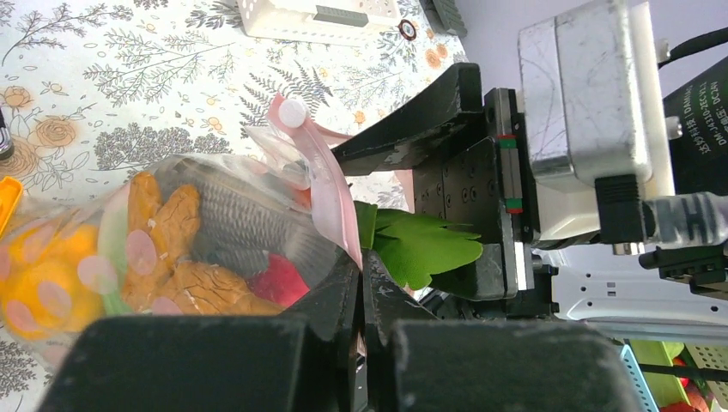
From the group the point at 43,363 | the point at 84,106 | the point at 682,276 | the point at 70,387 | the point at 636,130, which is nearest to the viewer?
the point at 70,387

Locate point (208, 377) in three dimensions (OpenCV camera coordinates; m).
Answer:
(-0.013, 0.014, 0.031)

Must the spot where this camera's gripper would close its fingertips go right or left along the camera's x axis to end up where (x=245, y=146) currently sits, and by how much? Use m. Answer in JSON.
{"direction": "left", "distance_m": 0.140}

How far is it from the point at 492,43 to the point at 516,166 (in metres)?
0.71

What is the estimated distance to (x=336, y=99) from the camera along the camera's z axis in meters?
0.53

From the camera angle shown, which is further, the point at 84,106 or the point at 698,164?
the point at 84,106

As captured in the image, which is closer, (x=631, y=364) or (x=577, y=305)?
(x=577, y=305)

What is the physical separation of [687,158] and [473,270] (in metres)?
0.09

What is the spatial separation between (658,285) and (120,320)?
1.658ft

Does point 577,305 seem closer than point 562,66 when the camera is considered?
No

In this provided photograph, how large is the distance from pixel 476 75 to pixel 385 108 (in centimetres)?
45.5

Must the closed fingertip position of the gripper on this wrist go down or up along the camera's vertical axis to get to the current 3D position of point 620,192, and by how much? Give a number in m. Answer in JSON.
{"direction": "up", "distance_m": 0.023}

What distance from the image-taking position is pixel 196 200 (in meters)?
0.19

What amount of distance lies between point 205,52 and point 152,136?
12.4 centimetres

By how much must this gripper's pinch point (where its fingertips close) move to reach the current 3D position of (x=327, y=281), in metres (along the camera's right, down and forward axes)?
(-0.009, 0.002, -0.045)

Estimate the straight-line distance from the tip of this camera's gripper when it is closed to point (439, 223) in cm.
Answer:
3.9

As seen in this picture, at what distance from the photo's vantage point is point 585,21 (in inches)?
3.37

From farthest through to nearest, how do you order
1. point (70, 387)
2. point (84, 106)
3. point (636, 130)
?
point (84, 106) > point (636, 130) > point (70, 387)

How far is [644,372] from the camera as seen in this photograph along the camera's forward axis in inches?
31.24

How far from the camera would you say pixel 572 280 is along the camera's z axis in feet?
1.50

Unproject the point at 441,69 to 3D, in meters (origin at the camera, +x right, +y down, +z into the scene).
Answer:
(0.142, -0.263, 0.688)

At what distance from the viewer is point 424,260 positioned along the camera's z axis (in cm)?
15.0

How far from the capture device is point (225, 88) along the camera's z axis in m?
0.43

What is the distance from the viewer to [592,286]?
44.1 cm

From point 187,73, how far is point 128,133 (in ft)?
0.32

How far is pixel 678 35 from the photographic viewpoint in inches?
21.61

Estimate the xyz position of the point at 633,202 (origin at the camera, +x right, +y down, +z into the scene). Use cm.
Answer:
(6.2, -0.2, 8.4)
